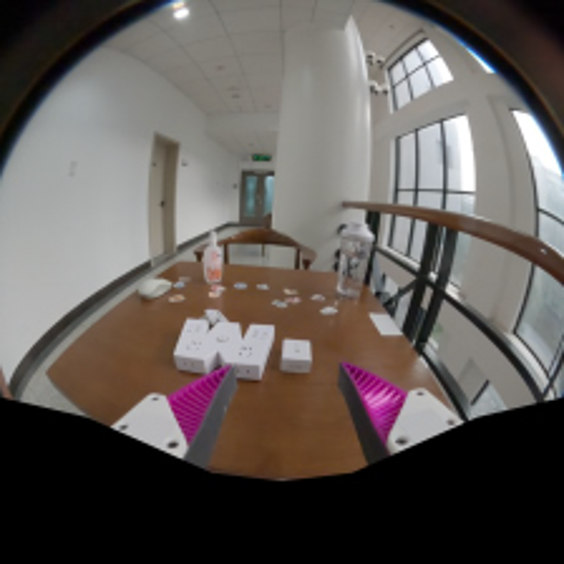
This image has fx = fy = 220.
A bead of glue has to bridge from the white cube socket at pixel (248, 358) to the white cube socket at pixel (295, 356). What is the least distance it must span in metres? 0.014 m
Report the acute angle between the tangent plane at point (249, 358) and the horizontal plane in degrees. 3°
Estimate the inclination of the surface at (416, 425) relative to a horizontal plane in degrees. 20°
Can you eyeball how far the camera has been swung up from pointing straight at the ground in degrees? 69°
